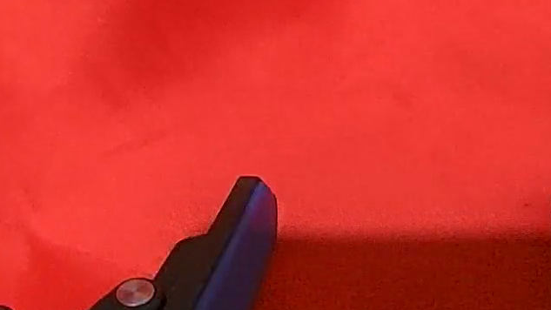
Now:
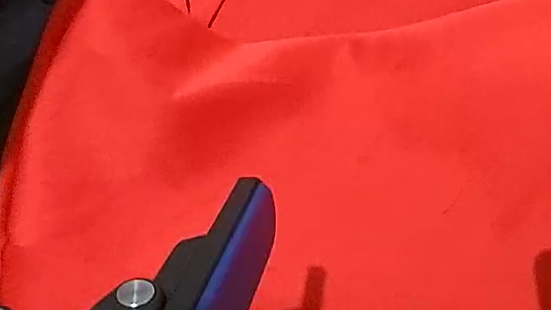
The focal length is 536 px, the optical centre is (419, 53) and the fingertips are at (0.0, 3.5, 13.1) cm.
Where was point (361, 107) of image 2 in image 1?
[408, 18]
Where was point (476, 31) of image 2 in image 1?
out of view
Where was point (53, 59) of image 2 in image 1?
out of view
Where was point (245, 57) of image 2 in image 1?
out of view
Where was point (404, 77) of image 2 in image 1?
out of view
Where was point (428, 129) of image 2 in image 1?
[489, 56]
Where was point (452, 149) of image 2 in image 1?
[515, 86]
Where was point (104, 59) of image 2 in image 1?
out of view
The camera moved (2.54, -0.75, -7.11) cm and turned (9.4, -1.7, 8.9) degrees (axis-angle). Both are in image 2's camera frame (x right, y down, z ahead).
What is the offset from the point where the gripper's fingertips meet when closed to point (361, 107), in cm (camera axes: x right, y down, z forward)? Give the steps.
Same point in image 1: (408, 18)
Lens distortion: small
Corrected for the turn = (408, 18) rotated by (-9.4, 1.7, -8.9) degrees = (425, 107)
Disparity in x = 425 - 361 = 64 px
Pixels from centre = 425 - 419 = 6 px
Depth = (focal length · move right - pixels from centre · move ahead) / disparity = (536 · 2.54 - 6 · (-7.11)) / 64 = (1361.44 - (-42.66)) / 64 = 1404.1 / 64 = 21.9 cm
Right of the camera = (x - centre x) · depth / focal length = (361 - 419) · 21.9 / 536 = -2.4 cm
Down from the camera = (y - centre y) · depth / focal length = (107 - 53) · 21.9 / 536 = 2.2 cm
Offset = (right, down, depth) - fingertips = (-2.4, 2.2, 21.9) - (0.0, 3.5, 13.1) = (-2.4, -1.3, 8.8) cm
Would closing now pinch that exact spot? no
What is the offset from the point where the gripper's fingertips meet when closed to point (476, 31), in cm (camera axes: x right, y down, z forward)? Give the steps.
Same point in image 1: out of view, so can't triangulate
Depth ≈ 22.7 cm
Right of the camera = (x - centre x) · depth / focal length = (476 - 419) · 22.7 / 536 = 2.4 cm
Down from the camera = (y - centre y) · depth / focal length = (31 - 53) · 22.7 / 536 = -0.9 cm
Offset = (right, down, depth) - fingertips = (2.4, -0.9, 22.7) - (0.0, 3.5, 13.1) = (2.4, -4.4, 9.6) cm
Would closing now pinch that exact spot? no
